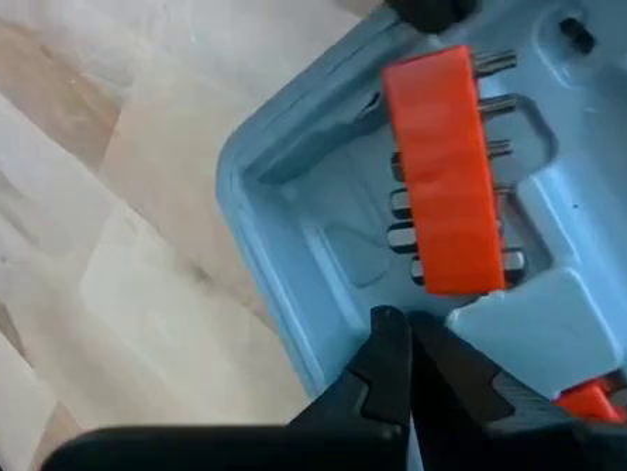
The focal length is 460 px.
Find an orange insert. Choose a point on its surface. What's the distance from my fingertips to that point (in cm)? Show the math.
Where the fingertips would meet: at (414, 332), depth: about 10.9 cm
Orange insert: at (430, 82), depth: about 8.9 cm
Ahead = object depth - fingertip depth = 8.9 - 10.9 = -2.0 cm
Right of the fingertips: about 0.1 cm
Down from the fingertips: about -5.2 cm
Distance = sqrt(ahead^2 + right^2 + down^2) = sqrt((-2.0)^2 + 0.1^2 + (-5.2)^2) = 5.6 cm
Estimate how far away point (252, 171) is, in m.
0.12
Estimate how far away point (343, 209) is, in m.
0.12
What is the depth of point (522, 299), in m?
0.09
